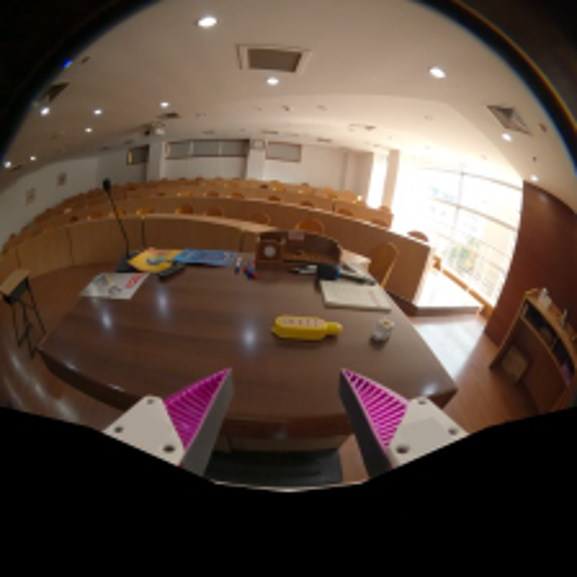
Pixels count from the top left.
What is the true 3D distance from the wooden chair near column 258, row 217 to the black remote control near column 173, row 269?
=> Looks like 233.8 cm.
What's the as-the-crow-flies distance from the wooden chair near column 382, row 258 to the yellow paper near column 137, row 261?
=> Close to 226.5 cm.
